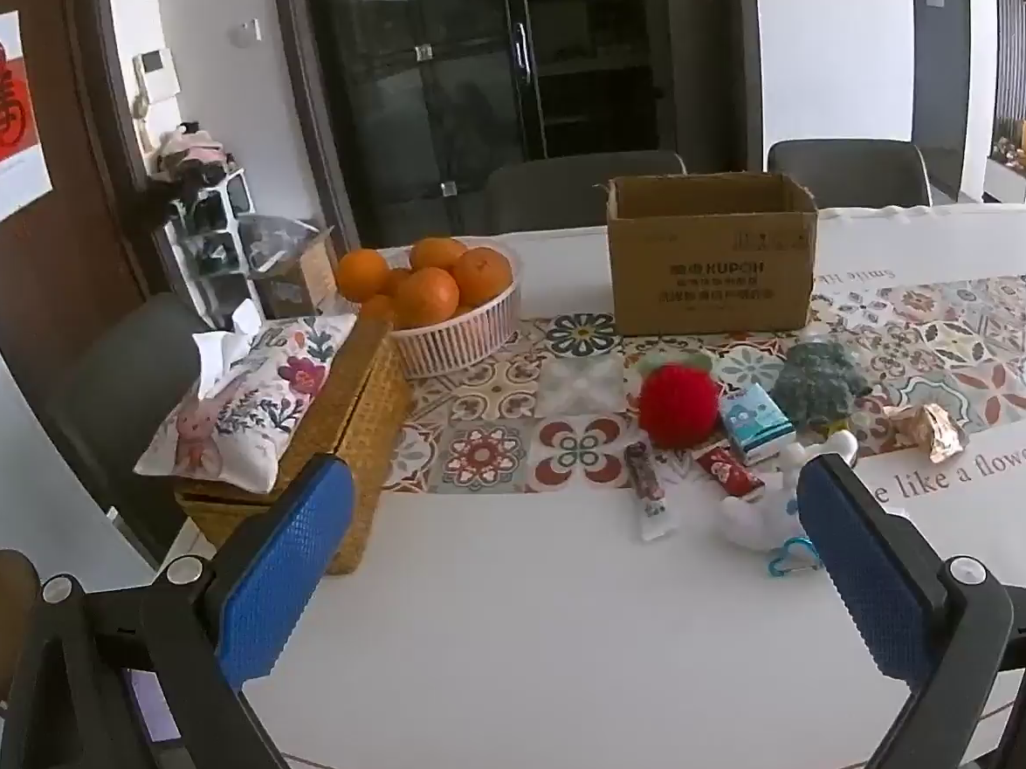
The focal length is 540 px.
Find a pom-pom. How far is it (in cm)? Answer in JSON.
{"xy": [676, 395], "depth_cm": 45.7}
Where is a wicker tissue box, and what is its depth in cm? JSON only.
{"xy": [355, 419], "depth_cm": 42.8}
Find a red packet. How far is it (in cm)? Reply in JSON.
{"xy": [719, 462], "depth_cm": 42.9}
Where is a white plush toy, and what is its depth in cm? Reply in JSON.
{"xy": [763, 525], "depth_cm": 35.3}
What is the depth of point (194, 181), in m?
1.475
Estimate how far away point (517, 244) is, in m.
0.912
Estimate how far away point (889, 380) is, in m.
0.501
